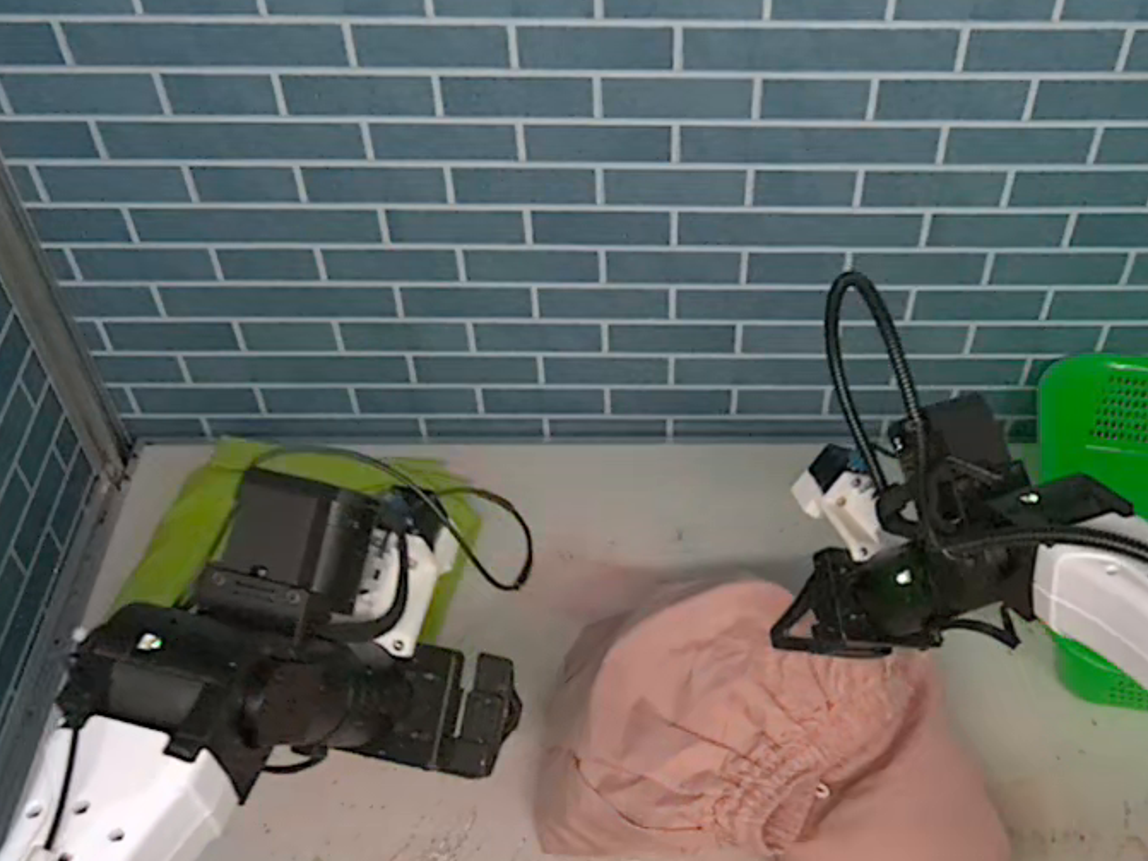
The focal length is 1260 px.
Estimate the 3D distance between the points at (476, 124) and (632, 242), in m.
0.17
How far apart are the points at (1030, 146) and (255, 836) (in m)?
0.83
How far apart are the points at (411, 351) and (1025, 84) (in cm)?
59.9
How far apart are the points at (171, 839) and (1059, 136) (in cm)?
87.5
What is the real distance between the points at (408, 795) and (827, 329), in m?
0.49
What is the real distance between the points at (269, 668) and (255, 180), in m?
0.68
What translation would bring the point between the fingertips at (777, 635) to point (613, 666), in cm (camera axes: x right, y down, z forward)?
-12.0, 2.3, 0.8
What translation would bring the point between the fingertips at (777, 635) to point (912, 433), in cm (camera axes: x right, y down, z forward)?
6.9, -13.2, -15.1
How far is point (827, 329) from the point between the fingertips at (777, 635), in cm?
22.3
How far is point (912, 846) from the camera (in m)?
0.90
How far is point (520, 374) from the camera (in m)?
1.22
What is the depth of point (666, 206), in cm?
107.6
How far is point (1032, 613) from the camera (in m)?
0.70
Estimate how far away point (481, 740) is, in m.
0.68
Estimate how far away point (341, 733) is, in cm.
63.1
